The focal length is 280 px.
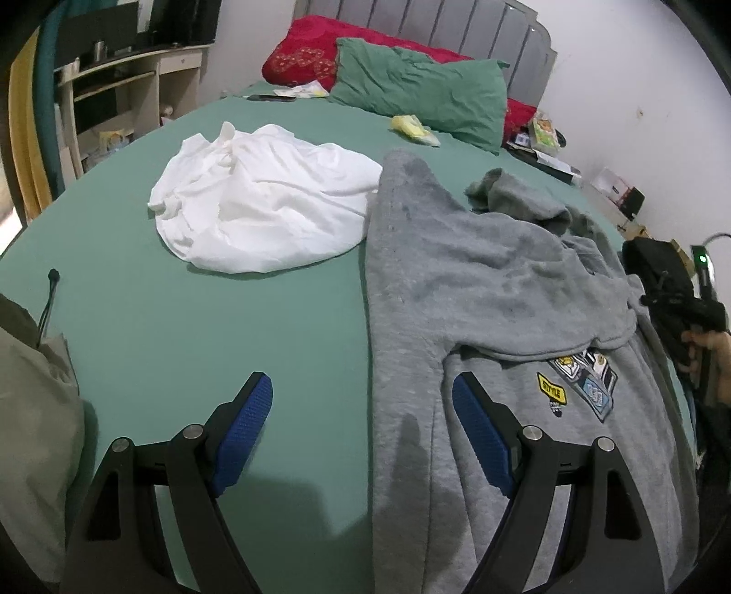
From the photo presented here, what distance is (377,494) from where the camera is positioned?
0.123 m

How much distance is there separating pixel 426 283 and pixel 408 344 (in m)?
0.062

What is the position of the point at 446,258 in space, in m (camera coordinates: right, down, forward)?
(0.078, -0.038, 0.251)

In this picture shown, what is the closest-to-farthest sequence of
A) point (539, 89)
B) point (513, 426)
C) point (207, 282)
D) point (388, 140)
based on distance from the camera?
point (513, 426), point (207, 282), point (388, 140), point (539, 89)

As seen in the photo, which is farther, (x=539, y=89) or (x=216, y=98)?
(x=216, y=98)

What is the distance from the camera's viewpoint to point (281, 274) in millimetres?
226

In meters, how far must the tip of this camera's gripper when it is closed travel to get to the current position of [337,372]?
0.053

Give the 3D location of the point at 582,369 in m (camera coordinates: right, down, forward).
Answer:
(0.218, 0.069, 0.210)

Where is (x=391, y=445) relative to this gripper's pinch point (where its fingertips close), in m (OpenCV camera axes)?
(0.016, 0.045, 0.009)

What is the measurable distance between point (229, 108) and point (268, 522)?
2.891 feet

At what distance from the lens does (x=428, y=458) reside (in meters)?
0.132

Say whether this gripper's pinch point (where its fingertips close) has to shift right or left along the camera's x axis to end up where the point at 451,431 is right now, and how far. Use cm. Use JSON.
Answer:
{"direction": "right", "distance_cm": 5.3}

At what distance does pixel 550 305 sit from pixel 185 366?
1.089 ft

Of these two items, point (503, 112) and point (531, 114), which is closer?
point (503, 112)

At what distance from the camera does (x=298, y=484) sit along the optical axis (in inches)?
5.00

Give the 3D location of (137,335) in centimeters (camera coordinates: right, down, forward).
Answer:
(-16.4, 2.5, 15.6)

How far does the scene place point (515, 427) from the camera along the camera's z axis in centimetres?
7.2

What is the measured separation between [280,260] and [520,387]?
0.216 meters

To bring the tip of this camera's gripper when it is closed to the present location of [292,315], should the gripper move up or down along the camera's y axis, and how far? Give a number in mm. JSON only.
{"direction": "up", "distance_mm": 23}

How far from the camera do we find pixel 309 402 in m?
0.162

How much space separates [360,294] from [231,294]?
4.06 inches

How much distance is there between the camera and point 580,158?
1.391 m

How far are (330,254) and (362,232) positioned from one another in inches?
1.85

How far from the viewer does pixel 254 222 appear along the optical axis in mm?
225

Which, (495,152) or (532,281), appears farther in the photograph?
(495,152)

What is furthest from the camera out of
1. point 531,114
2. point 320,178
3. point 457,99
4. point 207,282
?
point 531,114

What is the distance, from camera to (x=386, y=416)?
15.1 cm
